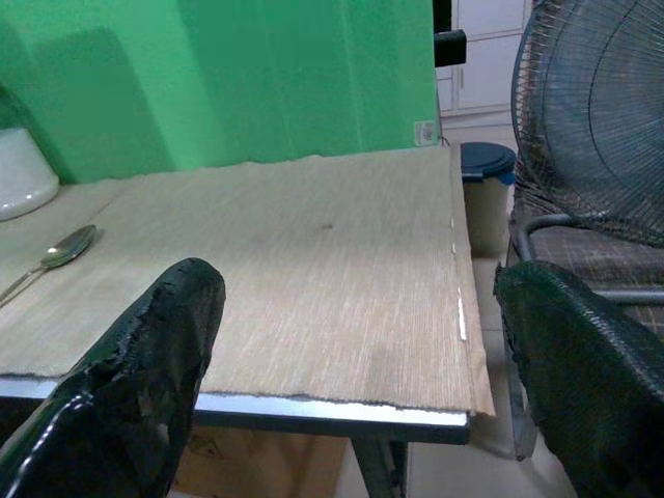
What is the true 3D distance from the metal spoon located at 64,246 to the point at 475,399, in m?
Around 0.404 m
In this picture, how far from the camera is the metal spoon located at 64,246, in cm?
Around 42.1 cm
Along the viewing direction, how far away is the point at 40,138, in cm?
Around 59.1 cm
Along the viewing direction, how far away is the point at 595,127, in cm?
Around 52.0 cm
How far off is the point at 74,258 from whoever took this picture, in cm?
Around 43.1 cm
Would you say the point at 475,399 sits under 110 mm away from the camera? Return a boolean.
False
